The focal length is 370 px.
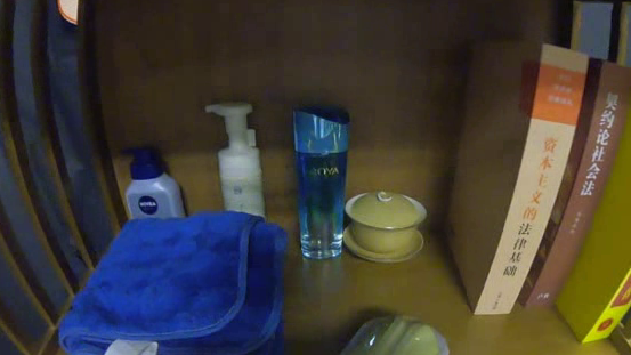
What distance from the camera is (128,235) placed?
0.34m

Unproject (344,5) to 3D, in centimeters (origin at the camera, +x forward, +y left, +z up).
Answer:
(36.5, -2.5, 21.7)

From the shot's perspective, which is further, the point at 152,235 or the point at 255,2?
the point at 255,2

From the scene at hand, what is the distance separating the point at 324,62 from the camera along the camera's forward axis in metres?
0.39

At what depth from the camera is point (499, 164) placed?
0.983ft

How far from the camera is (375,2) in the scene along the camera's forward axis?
364mm

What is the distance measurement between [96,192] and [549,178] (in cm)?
47.3

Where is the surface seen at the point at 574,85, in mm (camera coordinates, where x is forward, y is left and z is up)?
(221, -186, 89)

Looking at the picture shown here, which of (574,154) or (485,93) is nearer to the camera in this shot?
(574,154)

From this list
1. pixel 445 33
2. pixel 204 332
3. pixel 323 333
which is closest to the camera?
pixel 204 332

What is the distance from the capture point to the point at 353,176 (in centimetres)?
44.9

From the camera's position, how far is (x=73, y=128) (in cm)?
34.8

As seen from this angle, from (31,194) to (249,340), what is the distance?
252 millimetres

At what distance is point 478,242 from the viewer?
33.5 cm

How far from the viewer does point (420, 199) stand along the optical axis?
46.3 centimetres

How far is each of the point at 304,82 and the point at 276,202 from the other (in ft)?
0.55

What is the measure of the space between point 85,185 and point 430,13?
1.456ft

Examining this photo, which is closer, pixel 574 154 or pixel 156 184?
pixel 574 154

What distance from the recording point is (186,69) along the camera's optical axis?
388 millimetres

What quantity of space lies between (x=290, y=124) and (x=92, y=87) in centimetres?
24.6

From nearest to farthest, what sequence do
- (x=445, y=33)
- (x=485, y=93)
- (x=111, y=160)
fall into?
(x=485, y=93), (x=445, y=33), (x=111, y=160)

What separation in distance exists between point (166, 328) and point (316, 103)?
11.83 inches

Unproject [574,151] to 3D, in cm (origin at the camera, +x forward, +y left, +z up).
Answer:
(25.5, -21.0, 3.5)
